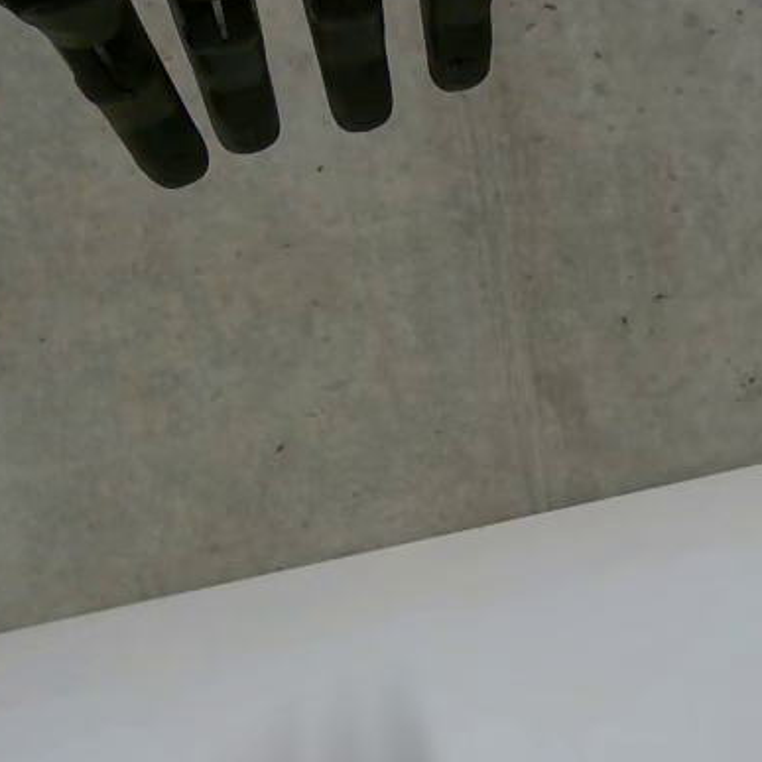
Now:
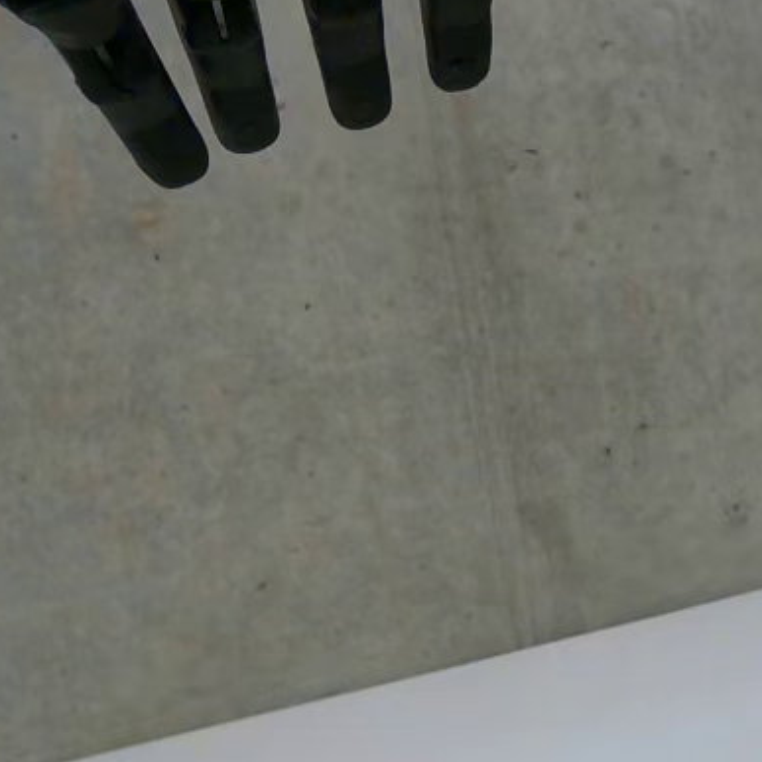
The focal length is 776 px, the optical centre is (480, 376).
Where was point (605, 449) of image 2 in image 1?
[621, 319]
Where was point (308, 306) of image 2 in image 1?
[321, 168]
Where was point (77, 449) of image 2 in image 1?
[94, 311]
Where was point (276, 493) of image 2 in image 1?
[292, 357]
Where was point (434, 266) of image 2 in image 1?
[449, 128]
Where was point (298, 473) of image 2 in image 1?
[314, 338]
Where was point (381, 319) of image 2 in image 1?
[395, 183]
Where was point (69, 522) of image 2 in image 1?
[89, 383]
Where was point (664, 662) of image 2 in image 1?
[676, 520]
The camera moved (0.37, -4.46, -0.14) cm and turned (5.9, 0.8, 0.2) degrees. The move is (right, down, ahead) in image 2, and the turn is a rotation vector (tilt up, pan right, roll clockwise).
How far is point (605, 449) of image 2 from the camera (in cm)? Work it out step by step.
In image 1: (621, 319)
Lens distortion: small
With the camera's turn undone = (621, 319) rotated by (-5.9, -0.8, -0.2) degrees = (609, 399)
Disparity in y = 399 − 449 = -50 px
Pixels from centre = 399 − 376 = 23 px
Depth = (focal length × move down − pixels from centre × move ahead) / disparity = (776 × (-4.46) − 23 × (-0.14)) / (-50) = (-3460.96 − (-3.22)) / (-50) = -3457.74 / (-50) = 69.2 cm
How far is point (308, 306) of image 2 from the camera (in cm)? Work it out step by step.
In image 1: (321, 168)
Lens distortion: small
With the camera's turn undone = (321, 168) rotated by (-5.9, -0.8, -0.2) degrees = (313, 252)
Disparity in y = 252 − 306 = -54 px
Pixels from centre = 252 − 376 = -124 px
Depth = (focal length × move down − pixels from centre × move ahead) / disparity = (776 × (-4.46) − (-124) × (-0.14)) / (-54) = (-3460.96 − 17.36) / (-54) = -3478.32 / (-54) = 64.4 cm
